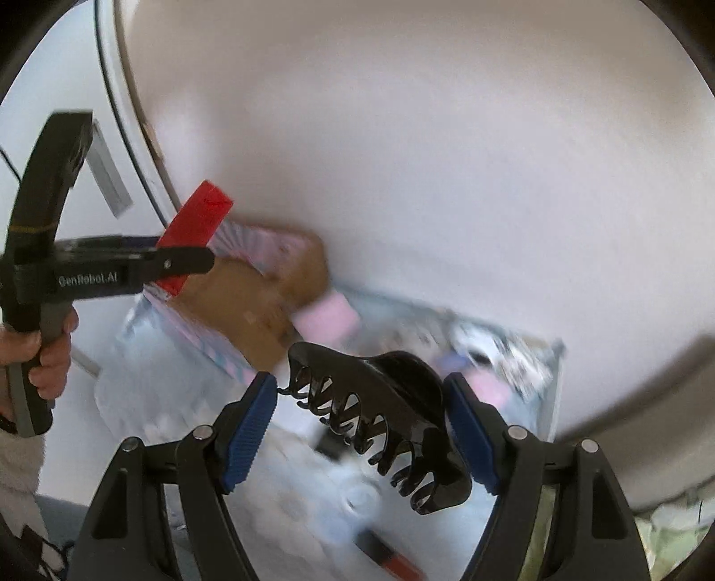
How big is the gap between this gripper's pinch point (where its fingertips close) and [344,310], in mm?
219

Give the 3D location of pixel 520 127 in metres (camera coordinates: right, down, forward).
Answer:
(0.125, -0.134, 0.150)

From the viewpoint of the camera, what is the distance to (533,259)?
8.73 inches

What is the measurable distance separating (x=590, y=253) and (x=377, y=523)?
329 mm

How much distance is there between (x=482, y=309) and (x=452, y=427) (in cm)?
23.6

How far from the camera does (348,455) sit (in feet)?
0.84

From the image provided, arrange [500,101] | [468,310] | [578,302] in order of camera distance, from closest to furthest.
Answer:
1. [500,101]
2. [578,302]
3. [468,310]

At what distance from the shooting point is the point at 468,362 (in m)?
0.29

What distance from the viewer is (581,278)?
202mm

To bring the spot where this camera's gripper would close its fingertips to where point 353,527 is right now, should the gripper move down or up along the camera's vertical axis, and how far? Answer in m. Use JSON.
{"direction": "down", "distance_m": 0.189}

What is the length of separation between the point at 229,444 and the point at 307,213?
302 mm

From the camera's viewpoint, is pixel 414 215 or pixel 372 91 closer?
pixel 372 91

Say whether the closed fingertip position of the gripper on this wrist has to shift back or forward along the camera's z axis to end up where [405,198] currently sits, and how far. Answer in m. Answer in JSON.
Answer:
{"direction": "forward", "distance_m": 0.121}

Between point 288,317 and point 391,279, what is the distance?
136 mm

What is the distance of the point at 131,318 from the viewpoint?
15.82 inches

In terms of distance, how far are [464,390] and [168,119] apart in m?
0.54

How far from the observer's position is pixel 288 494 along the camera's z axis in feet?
0.76

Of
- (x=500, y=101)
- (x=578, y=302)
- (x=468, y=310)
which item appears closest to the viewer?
(x=500, y=101)

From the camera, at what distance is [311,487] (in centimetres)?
23.6

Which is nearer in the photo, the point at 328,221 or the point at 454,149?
the point at 454,149

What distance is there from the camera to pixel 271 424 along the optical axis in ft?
0.93

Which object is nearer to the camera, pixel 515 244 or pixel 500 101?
pixel 500 101

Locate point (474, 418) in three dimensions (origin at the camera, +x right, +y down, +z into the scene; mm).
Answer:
(39, 38, 79)

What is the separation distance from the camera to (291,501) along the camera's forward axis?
8.93 inches

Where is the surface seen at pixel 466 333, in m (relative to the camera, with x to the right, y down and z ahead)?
(0.127, 0.036, 0.300)

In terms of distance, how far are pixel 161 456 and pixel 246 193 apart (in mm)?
367

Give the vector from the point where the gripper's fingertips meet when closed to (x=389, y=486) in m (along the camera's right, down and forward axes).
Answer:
(0.032, 0.149, 0.102)
